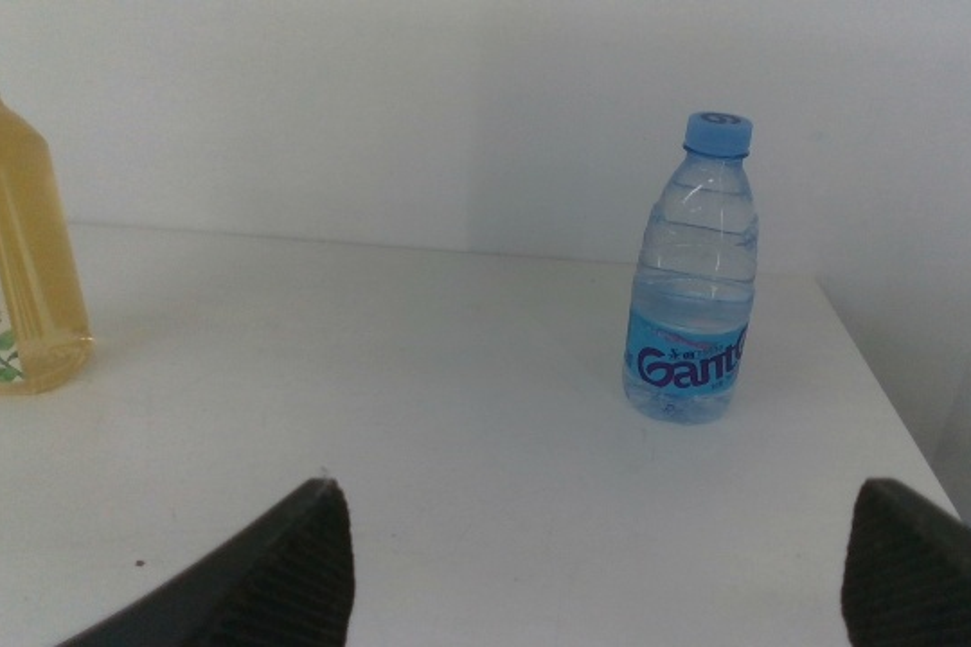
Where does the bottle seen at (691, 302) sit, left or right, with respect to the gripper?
right

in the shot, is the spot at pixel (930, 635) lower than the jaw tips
yes

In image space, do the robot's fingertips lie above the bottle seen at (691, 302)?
no

